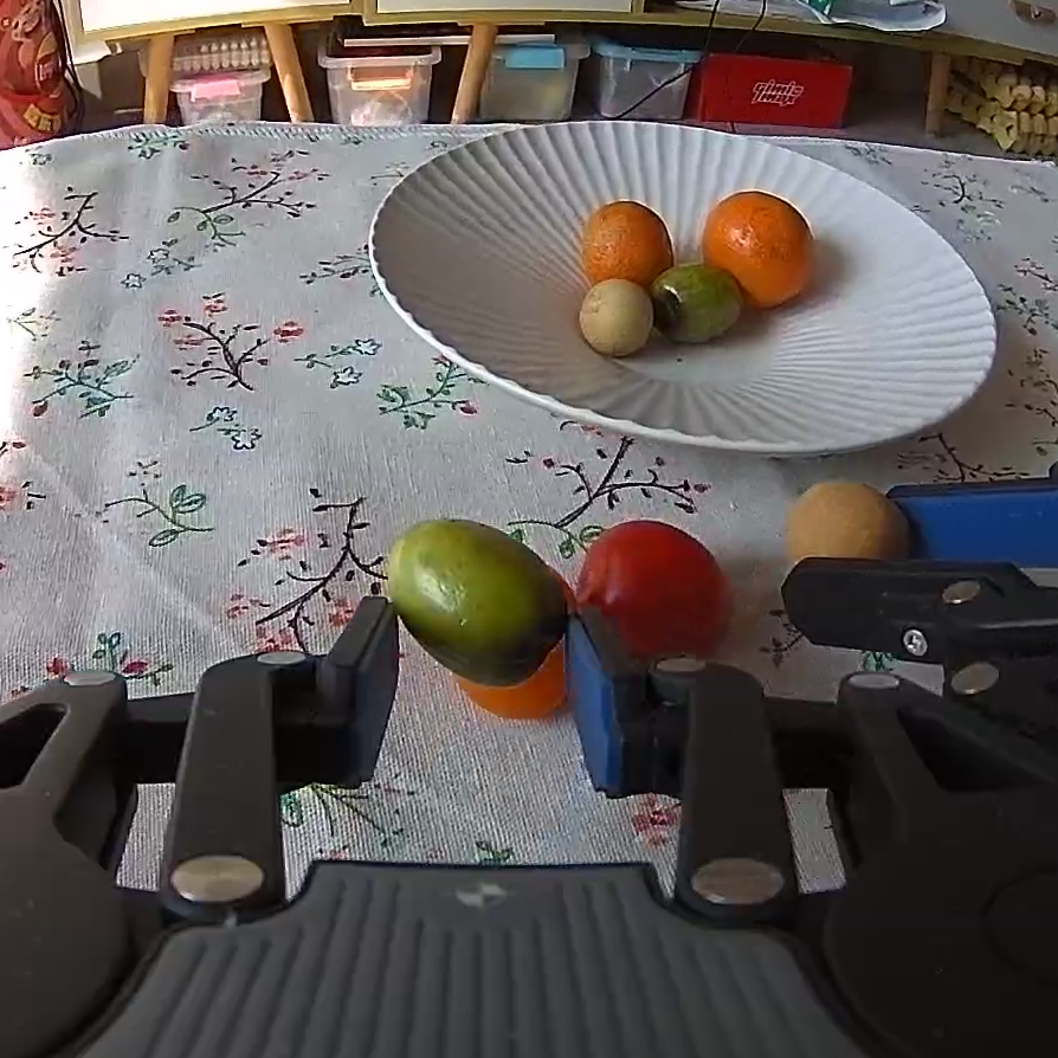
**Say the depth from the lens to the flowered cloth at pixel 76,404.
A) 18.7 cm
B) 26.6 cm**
B

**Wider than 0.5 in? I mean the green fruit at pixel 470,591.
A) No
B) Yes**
B

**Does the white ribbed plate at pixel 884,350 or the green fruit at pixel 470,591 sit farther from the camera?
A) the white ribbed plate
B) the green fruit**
A

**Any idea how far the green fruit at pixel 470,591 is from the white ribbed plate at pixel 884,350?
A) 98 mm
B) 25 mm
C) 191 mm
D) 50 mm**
C

